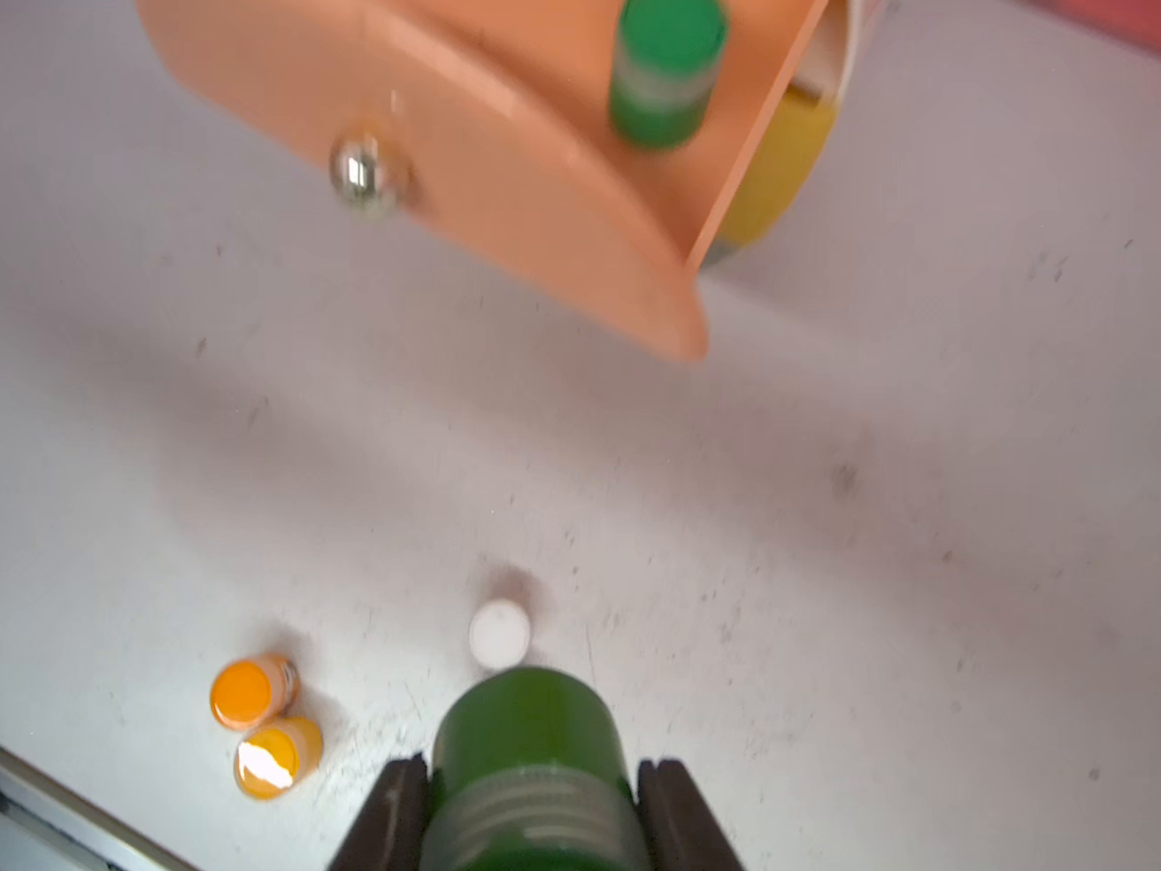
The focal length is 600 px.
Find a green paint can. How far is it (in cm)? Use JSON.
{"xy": [672, 25], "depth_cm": 17.5}
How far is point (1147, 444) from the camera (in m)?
0.367
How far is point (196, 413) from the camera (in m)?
0.372
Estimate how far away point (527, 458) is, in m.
0.366
